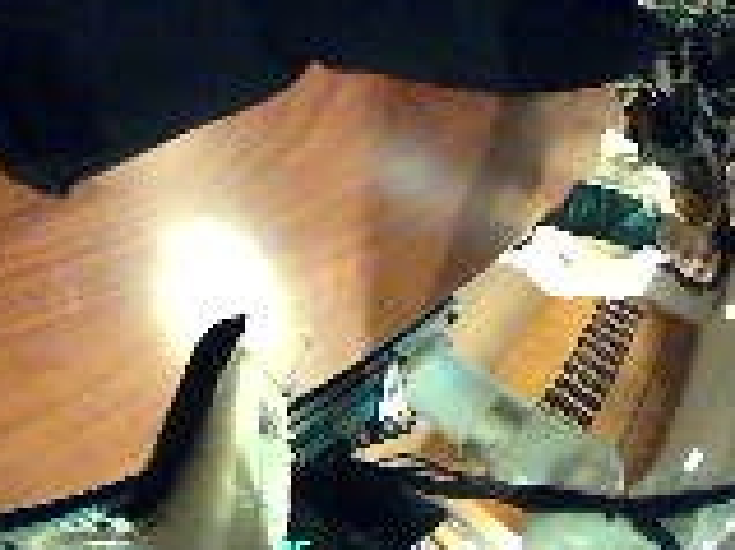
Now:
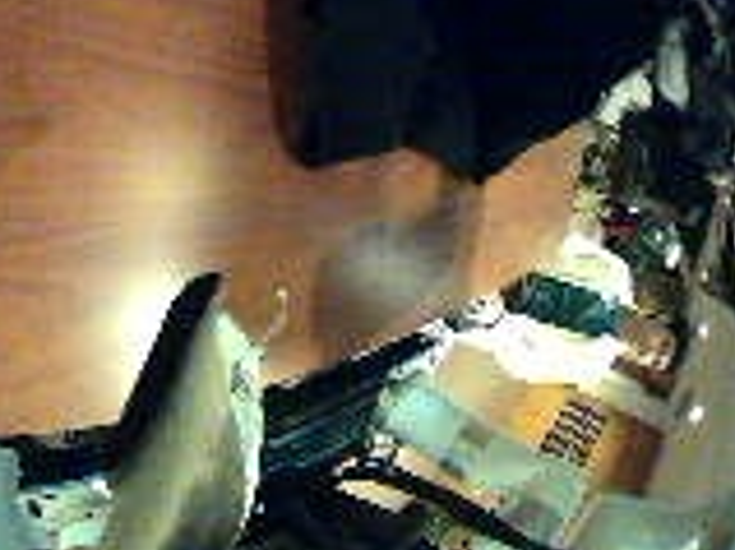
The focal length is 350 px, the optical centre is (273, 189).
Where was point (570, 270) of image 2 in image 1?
[606, 174]
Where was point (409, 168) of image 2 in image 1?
[359, 102]
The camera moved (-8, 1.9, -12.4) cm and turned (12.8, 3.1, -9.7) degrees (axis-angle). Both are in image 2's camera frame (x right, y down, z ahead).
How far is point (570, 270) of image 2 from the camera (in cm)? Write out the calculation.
Match in image 1: (606, 174)
Lens distortion: too large to triangulate
Depth by eye ≈ 94.5 cm
